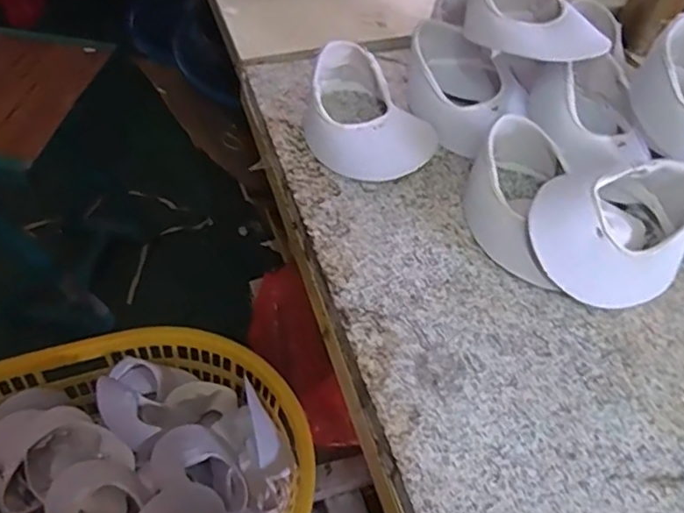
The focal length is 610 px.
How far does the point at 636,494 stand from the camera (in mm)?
379

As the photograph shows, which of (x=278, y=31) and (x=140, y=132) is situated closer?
(x=278, y=31)

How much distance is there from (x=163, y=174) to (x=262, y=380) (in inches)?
32.05

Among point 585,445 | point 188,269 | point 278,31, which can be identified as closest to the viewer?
point 585,445

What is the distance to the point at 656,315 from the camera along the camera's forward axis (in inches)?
18.59

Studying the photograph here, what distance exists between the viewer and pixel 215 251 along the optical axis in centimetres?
151.9

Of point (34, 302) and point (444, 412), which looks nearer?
point (444, 412)

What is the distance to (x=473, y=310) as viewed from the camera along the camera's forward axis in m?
0.462

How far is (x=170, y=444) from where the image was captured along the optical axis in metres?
0.884

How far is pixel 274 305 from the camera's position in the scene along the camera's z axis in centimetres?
105.7

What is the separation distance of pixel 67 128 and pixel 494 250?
1331 mm

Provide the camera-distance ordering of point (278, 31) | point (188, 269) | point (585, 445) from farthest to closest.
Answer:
point (188, 269), point (278, 31), point (585, 445)

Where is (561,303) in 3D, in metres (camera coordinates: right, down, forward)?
(0.169, 0.036, 0.472)

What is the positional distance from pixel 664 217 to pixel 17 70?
991 millimetres

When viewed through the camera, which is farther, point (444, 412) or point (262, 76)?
point (262, 76)

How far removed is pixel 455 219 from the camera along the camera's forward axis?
0.527 metres

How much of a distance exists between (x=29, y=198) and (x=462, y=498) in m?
1.419

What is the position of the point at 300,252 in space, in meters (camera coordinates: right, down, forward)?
(-0.036, -0.004, 0.530)

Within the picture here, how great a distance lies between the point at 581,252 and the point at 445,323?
12.2 centimetres

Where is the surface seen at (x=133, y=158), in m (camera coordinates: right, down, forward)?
(-0.539, -0.254, 1.571)

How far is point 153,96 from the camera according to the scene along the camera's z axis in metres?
1.545

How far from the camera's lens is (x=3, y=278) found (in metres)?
1.366

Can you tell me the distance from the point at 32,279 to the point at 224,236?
44.8 centimetres
